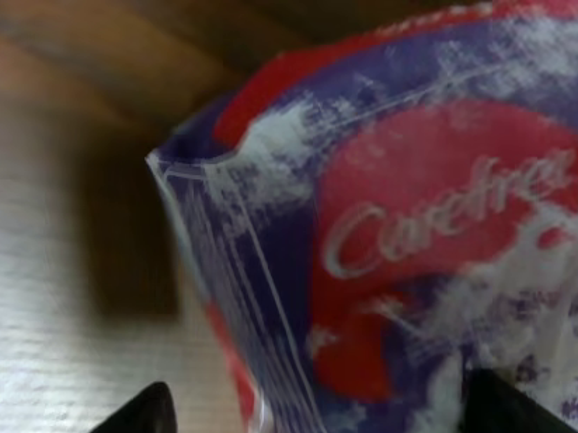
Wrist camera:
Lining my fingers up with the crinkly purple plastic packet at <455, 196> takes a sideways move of 22mm right.
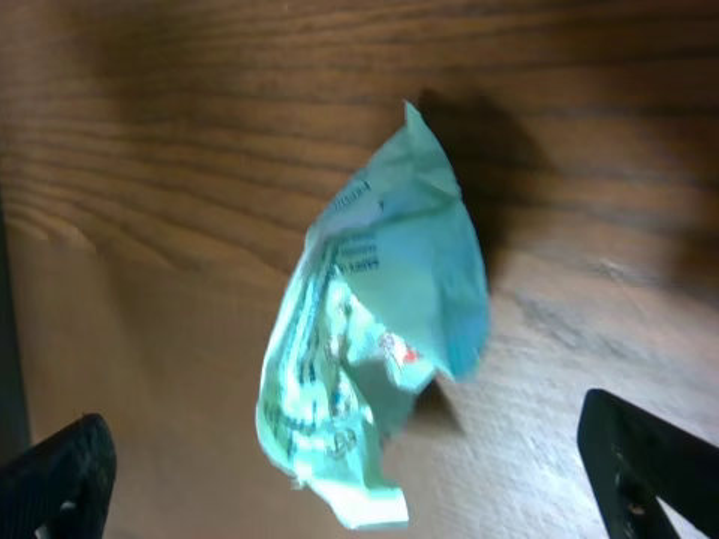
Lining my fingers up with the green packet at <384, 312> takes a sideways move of 12mm right.
